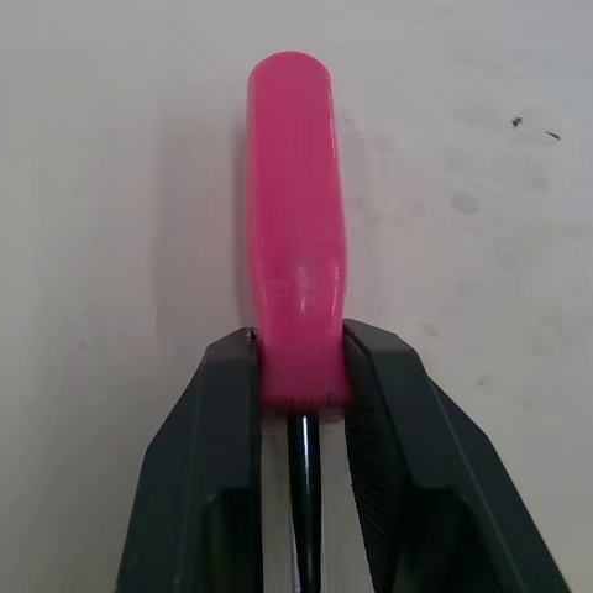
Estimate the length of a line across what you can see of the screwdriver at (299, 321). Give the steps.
Actual size ~ 1.5 cm
Endpoints: (257, 323), (341, 321)
Size in the image = sqrt((341 - 257)**2 + (323 - 321)**2) = 84 px
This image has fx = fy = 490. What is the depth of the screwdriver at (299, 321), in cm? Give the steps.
Distance = focal length * actual size / size in the image = 490 * 1.5 / 84 = 8.8 cm
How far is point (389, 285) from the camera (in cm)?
12.4
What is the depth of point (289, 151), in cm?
10.1
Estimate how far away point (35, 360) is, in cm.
10.8
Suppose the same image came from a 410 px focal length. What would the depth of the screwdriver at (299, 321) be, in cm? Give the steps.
Distance = focal length * actual size / size in the image = 410 * 1.5 / 84 = 7.3 cm
